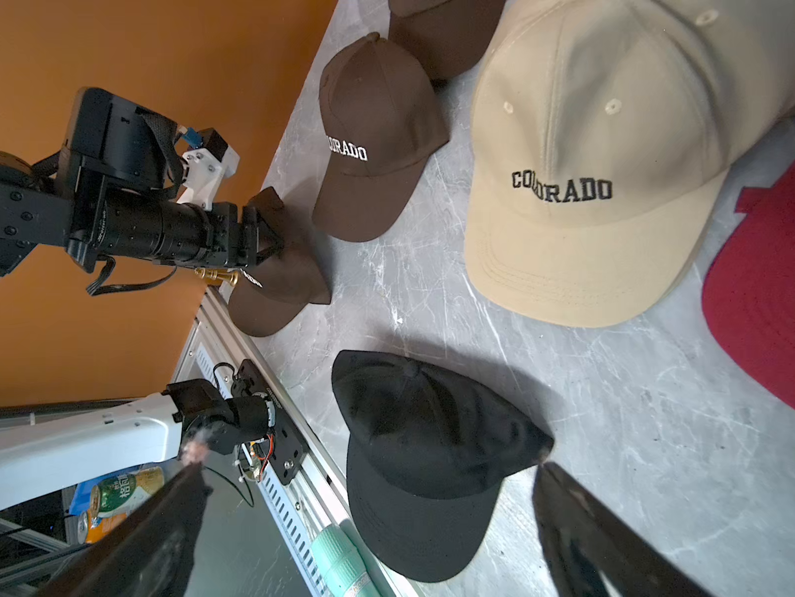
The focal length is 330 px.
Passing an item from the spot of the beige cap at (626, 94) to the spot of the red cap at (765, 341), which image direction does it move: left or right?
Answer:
right
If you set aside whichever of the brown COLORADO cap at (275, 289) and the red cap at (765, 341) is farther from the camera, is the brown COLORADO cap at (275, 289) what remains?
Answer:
no
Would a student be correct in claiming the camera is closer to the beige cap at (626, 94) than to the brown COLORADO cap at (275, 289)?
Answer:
yes
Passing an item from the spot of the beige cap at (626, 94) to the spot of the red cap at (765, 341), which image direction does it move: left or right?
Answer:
right
